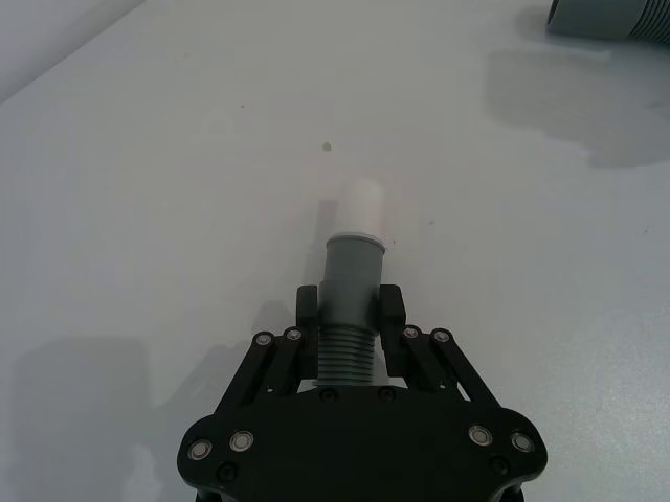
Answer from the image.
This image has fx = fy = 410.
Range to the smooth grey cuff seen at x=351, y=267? 0.166 m
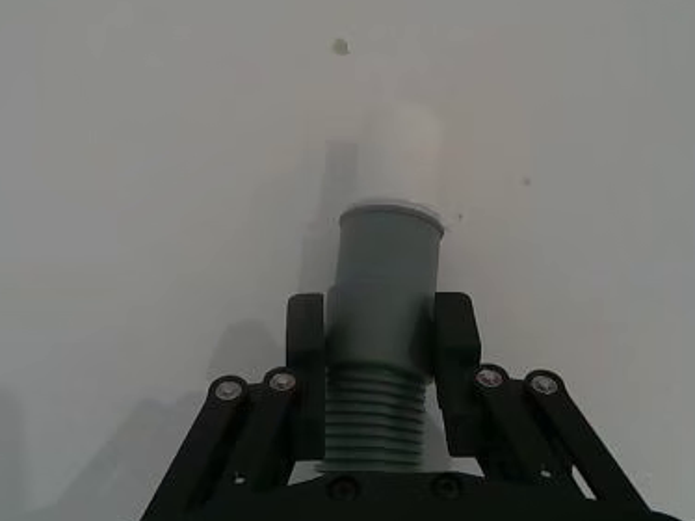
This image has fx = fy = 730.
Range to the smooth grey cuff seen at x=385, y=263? 0.165 m
